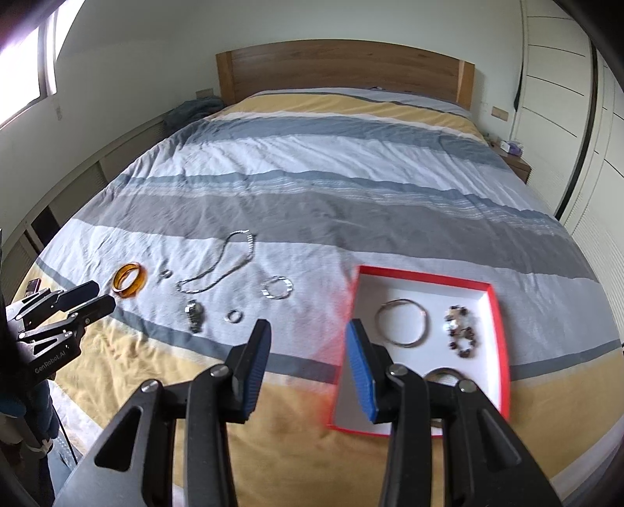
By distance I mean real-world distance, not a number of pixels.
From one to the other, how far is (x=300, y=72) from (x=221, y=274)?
1589 millimetres

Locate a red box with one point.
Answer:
(481, 380)

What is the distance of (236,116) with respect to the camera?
108.6cm

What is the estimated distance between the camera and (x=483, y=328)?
0.854 feet

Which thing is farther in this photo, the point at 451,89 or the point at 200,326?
the point at 451,89

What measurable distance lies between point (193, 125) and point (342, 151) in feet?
2.921

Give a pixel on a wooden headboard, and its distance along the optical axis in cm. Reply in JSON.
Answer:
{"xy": [343, 66], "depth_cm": 117.5}

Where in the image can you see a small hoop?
(234, 316)

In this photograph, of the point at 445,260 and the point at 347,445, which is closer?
the point at 347,445

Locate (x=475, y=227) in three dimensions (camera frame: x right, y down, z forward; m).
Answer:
(0.344, -0.072, 0.402)

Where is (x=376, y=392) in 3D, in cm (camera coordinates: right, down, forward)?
(2.3, 4.3, 6.9)

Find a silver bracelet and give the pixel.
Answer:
(278,293)

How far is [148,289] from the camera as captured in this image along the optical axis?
1.082 ft

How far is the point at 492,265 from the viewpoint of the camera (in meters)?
0.331

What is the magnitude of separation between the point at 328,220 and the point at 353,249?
0.077m

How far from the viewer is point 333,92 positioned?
1.093 meters

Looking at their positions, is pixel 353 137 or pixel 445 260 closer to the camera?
pixel 445 260

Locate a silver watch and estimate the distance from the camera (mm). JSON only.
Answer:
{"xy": [194, 315], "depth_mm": 300}

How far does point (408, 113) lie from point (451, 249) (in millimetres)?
1048

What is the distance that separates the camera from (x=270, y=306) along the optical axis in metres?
0.305

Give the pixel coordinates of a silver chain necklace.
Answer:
(218, 269)

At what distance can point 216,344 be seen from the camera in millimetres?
270

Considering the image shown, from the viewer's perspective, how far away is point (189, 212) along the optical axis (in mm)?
477
